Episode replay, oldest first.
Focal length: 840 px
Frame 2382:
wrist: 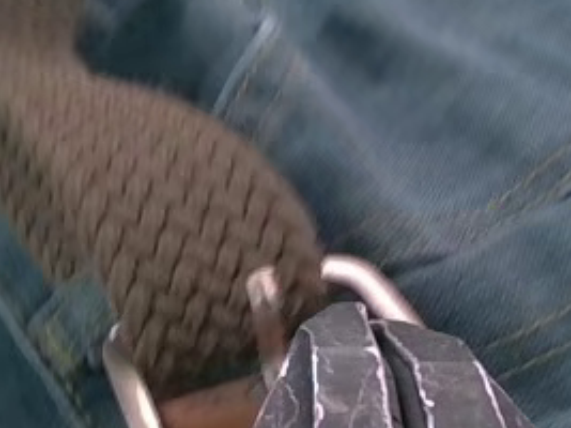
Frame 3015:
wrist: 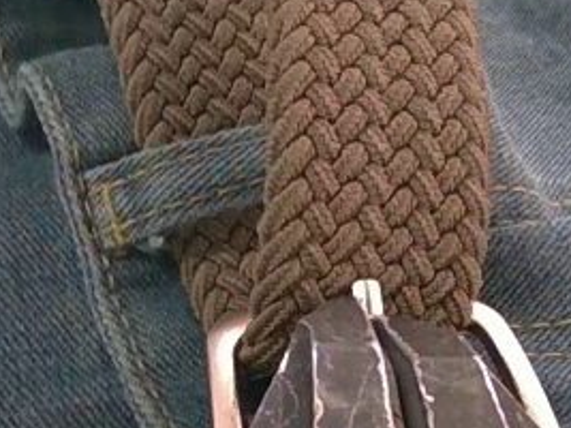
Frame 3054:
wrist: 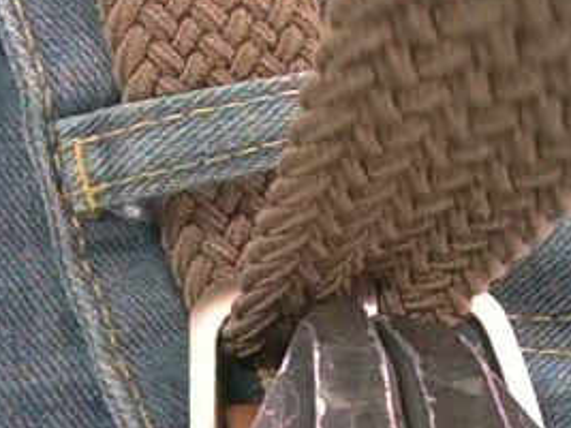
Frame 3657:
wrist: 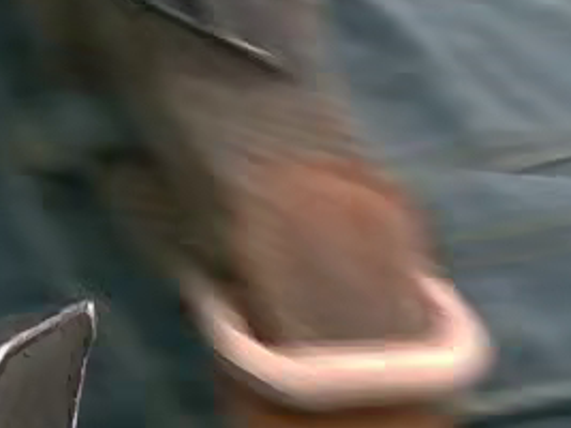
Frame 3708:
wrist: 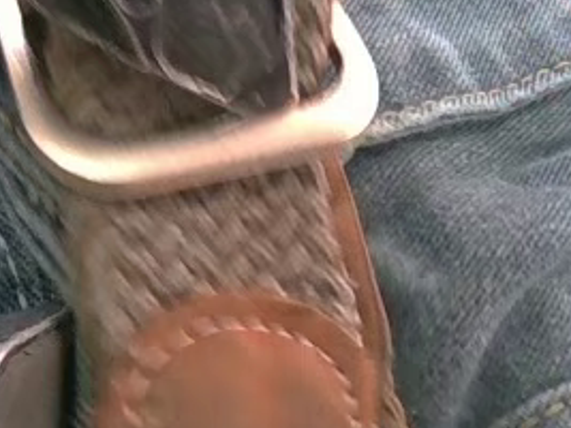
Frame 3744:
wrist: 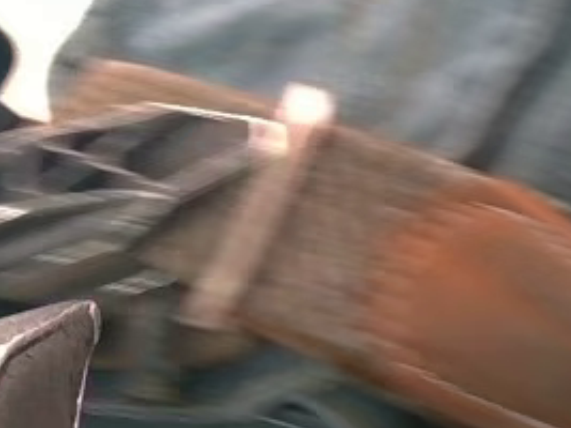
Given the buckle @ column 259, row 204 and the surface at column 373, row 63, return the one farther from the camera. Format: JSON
{"result": "surface at column 373, row 63"}
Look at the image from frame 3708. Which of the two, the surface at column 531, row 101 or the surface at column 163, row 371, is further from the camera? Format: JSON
{"result": "surface at column 531, row 101"}
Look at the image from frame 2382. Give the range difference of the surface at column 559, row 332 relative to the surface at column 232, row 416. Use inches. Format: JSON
{"result_in": 1.4}
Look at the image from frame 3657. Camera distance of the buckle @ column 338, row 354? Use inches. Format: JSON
{"result_in": 4.8}
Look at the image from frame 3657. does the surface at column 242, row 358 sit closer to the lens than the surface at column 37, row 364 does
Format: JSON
{"result": false}
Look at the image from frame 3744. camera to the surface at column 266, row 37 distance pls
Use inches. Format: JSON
{"result_in": 10.1}
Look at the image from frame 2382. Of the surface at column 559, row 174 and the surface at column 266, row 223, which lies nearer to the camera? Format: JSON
{"result": "surface at column 266, row 223"}
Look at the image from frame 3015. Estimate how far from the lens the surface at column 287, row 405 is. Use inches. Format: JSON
{"result_in": 2.8}
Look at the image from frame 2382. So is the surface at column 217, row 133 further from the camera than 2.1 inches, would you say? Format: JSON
{"result": true}
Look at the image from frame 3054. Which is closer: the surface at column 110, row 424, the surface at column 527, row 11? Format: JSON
{"result": "surface at column 527, row 11"}
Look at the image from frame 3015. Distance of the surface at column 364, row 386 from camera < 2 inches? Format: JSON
{"result": false}
